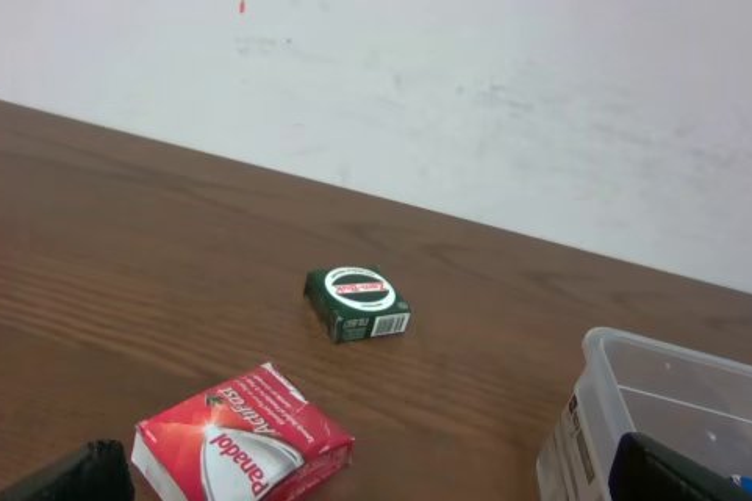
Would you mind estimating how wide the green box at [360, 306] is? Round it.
7 centimetres
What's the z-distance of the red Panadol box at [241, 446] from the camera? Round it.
24 centimetres
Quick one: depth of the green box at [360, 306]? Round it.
38 centimetres
